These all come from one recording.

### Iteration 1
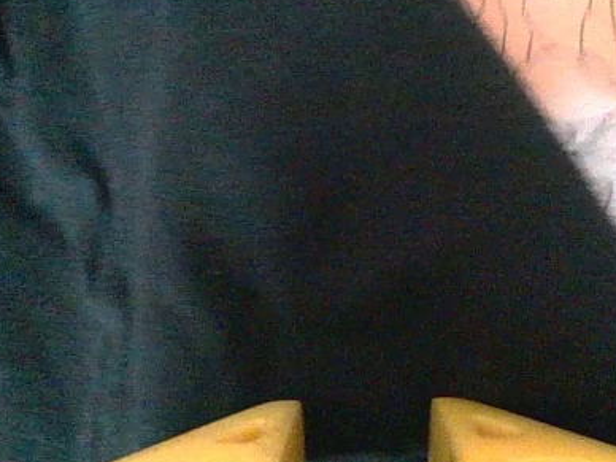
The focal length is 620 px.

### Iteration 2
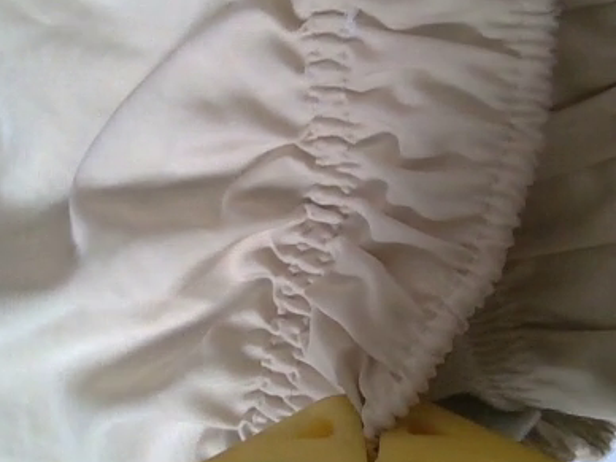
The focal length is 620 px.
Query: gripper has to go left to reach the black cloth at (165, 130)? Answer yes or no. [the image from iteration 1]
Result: yes
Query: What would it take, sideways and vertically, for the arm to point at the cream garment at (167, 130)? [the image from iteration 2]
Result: 46 millimeters to the left, 23 millimeters up
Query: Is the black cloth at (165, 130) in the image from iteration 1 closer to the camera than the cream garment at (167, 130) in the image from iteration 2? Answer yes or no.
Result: yes
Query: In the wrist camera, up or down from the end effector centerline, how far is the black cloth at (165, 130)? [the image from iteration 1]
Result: 37 millimeters up
